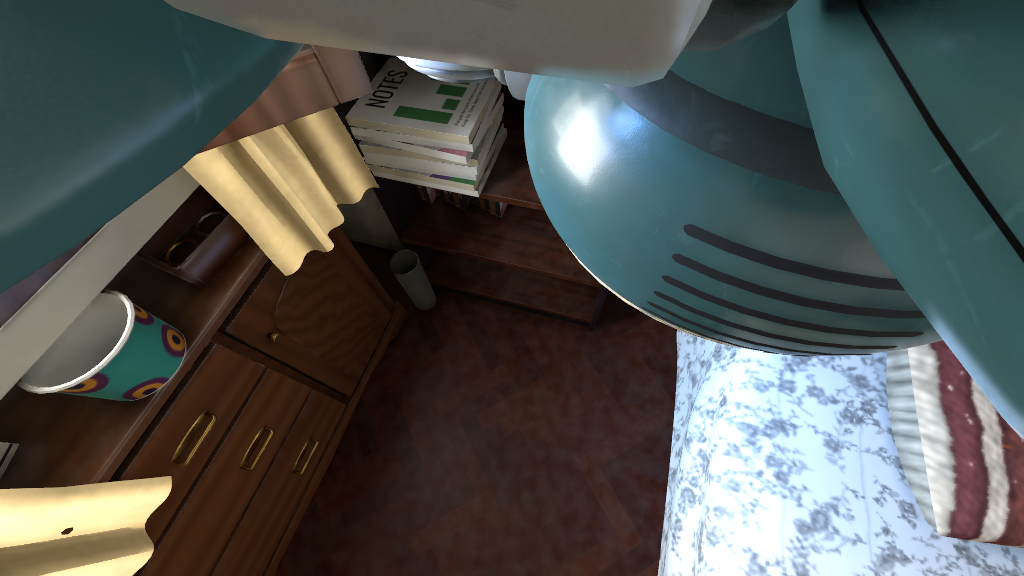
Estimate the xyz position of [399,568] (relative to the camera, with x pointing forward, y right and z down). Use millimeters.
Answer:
(1129, -341, 851)

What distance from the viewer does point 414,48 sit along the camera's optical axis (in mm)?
29

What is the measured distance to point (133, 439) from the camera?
625mm

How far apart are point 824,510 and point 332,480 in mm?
1334

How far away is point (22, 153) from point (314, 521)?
59.49 inches

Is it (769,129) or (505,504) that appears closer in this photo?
(769,129)

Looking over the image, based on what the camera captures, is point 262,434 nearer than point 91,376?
No

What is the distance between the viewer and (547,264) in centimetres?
120.3

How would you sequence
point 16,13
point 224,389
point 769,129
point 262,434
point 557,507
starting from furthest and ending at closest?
point 557,507 → point 262,434 → point 224,389 → point 769,129 → point 16,13

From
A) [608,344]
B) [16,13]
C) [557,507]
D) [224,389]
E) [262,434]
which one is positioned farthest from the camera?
[608,344]

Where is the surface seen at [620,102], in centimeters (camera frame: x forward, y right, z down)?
(15.0, 4.4, -7.5)

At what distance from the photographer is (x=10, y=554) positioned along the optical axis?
19.67 inches

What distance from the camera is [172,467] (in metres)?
0.71

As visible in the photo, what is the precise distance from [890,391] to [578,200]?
92.9 cm

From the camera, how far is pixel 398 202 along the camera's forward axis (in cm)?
122.0

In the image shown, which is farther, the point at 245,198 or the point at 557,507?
the point at 557,507

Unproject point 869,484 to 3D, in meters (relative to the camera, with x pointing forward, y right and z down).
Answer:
(0.709, 0.681, 0.374)

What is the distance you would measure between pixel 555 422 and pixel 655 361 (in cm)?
44.2

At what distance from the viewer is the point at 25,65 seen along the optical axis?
35 millimetres

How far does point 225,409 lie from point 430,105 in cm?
80.5

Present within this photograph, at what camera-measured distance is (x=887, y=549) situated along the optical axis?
0.66 m

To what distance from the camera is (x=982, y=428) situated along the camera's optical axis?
0.60 m

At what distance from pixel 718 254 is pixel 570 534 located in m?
1.27
